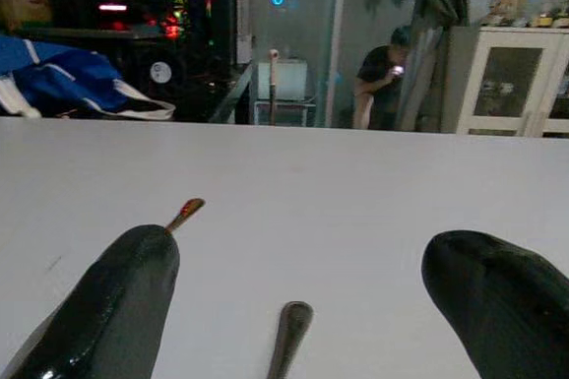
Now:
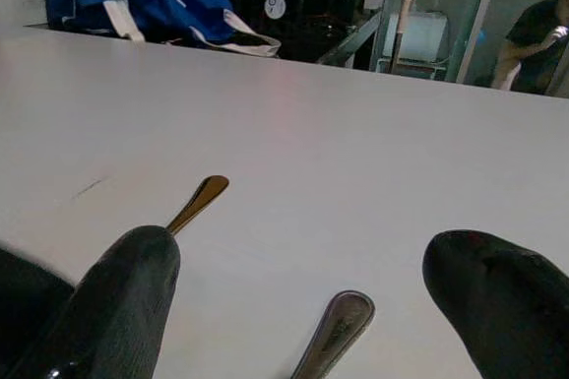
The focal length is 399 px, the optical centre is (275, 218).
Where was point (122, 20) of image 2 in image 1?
[10, 97]
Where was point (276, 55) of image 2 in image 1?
[172, 117]
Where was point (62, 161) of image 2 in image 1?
[19, 247]
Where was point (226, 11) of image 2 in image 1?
[116, 80]
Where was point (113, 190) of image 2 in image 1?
[81, 263]
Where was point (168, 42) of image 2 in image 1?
[65, 115]
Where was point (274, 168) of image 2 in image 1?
[208, 222]
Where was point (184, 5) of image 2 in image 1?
[73, 78]
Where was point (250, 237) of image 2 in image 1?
[209, 279]
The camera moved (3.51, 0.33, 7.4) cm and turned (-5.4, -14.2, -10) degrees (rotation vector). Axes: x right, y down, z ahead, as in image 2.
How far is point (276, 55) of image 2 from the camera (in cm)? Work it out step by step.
In image 1: (172, 117)
Lens distortion: small
Corrected for the turn = (172, 117) rotated by (5.4, 14.2, 10) degrees = (293, 71)
Disparity in x = 293 - 276 = 17 px
Pixels from centre = 293 - 275 = 18 px
Depth = (focal length * move right - pixels from centre * move ahead) / disparity = (399 * 3.51 - 18 * 7.4) / 17 = (1400.49 - 133.2) / 17 = 1267.29 / 17 = 74.5 cm
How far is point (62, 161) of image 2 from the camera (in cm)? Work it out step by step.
In image 1: (19, 247)
Lens distortion: small
Corrected for the turn = (19, 247) rotated by (5.4, 14.2, 10) degrees = (143, 176)
Disparity in x = 143 - 62 = 81 px
Pixels from centre = 143 - 275 = -132 px
Depth = (focal length * move right - pixels from centre * move ahead) / disparity = (399 * 3.51 - (-132) * 7.4) / 81 = (1400.49 - (-976.8)) / 81 = 2377.29 / 81 = 29.3 cm
